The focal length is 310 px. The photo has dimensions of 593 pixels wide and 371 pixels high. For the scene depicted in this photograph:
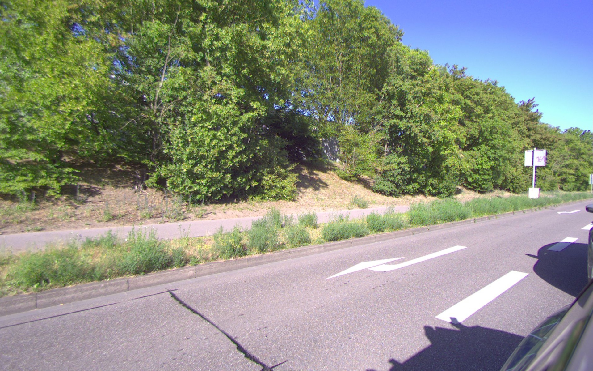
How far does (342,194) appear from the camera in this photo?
633 inches

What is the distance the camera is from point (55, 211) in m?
7.94

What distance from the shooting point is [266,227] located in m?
7.80

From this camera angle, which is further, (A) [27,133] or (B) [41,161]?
(B) [41,161]

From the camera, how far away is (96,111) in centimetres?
907

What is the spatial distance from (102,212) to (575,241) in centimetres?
1283

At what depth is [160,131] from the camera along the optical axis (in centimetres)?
1165

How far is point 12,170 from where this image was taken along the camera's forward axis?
819 centimetres

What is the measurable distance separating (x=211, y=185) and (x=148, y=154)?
2.45 metres

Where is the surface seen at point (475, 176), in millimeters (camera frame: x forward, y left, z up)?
(28700, -17105, 460)

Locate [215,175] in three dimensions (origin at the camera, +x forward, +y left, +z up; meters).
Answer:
(10.01, 2.52, 0.22)

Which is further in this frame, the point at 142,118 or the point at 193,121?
the point at 193,121

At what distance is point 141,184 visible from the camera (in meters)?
10.3

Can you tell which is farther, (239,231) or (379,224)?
(379,224)

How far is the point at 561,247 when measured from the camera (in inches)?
294

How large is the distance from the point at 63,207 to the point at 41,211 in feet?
2.64

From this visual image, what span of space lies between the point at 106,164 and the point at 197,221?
4929 millimetres

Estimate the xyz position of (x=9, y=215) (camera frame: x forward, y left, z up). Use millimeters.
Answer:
(7307, 6741, -758)

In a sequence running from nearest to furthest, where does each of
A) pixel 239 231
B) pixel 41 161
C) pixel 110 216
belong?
pixel 239 231 → pixel 110 216 → pixel 41 161

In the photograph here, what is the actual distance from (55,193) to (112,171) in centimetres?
223

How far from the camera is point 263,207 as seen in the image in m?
11.5

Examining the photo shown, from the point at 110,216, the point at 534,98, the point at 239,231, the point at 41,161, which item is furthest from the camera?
the point at 534,98

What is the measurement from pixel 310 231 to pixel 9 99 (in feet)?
28.1
